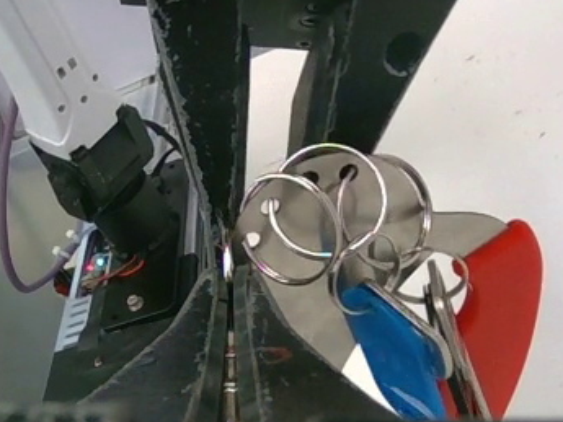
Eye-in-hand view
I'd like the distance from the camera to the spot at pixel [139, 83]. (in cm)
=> 87.4 cm.
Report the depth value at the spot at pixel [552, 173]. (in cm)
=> 51.4 cm.
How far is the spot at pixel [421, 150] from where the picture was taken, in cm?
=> 58.5 cm.
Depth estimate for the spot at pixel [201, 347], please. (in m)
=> 0.098 m.
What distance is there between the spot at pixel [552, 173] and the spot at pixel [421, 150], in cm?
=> 10.8 cm.
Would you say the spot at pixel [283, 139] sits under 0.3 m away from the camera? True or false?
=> False.
